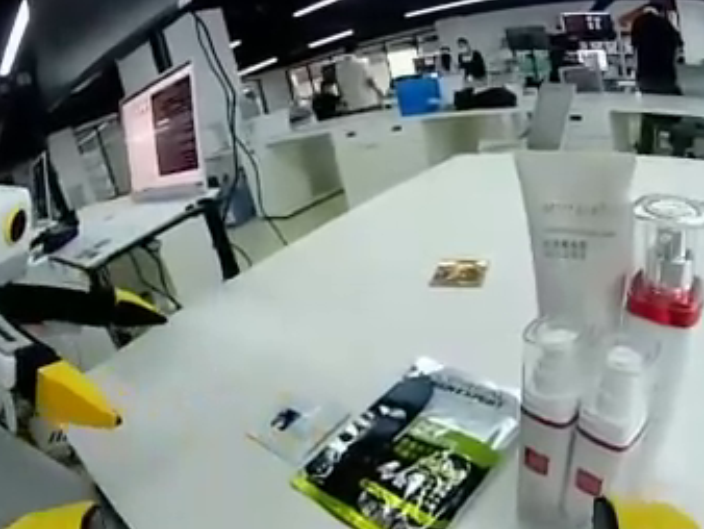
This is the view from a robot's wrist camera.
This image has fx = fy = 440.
- quick q: pixel [625, 284] farther from cam than pixel [386, 440]?
- No
- Pixel [403, 3] — depth? In mm, please.
- 5111 millimeters
- I'd like the distance from the camera to pixel [267, 425]. In mm, please.
- 343 millimeters
- Camera distance of pixel [26, 280]? In mm, please.
- 256 millimeters
- Depth of pixel [513, 138] from the viewer? In mm, please.
- 2907 millimeters
